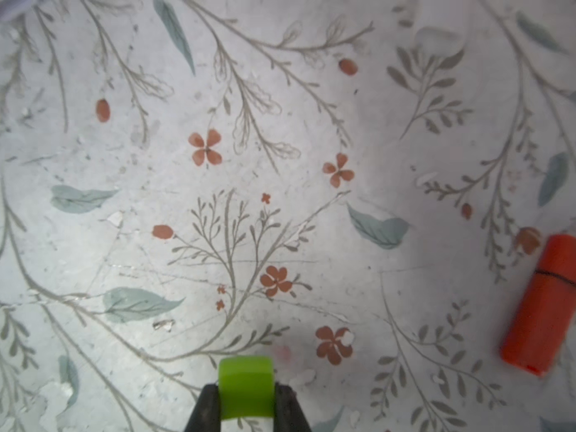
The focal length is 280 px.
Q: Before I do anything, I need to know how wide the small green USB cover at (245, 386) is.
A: 0.018 metres
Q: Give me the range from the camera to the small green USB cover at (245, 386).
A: 0.089 metres
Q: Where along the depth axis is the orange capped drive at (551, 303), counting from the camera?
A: 0.115 metres
